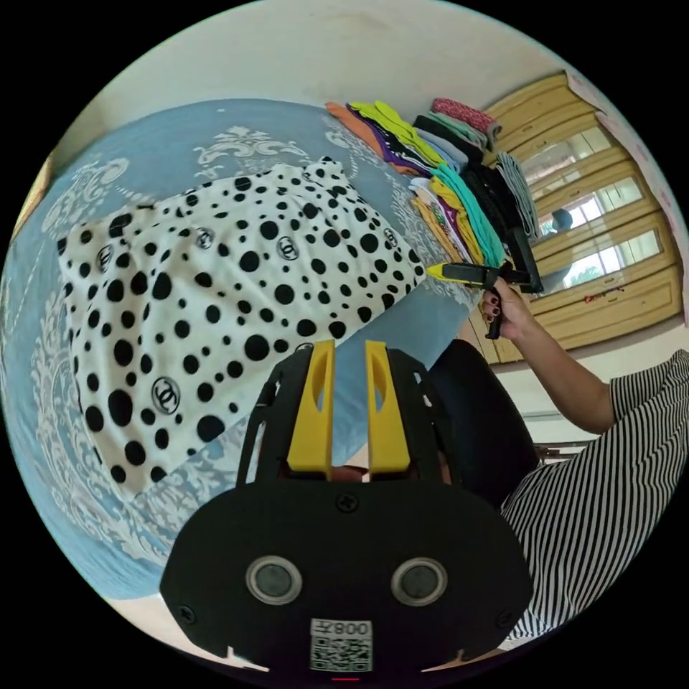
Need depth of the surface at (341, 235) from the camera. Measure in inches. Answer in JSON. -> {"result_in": 14.8}
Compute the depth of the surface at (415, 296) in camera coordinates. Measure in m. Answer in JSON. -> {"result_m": 0.459}
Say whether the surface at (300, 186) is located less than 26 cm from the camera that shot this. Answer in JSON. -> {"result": false}
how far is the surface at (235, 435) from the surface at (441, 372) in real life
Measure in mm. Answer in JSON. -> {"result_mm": 461}
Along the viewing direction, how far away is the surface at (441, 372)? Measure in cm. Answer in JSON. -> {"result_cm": 47.5}
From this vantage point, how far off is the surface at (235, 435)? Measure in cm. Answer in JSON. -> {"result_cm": 23.4}
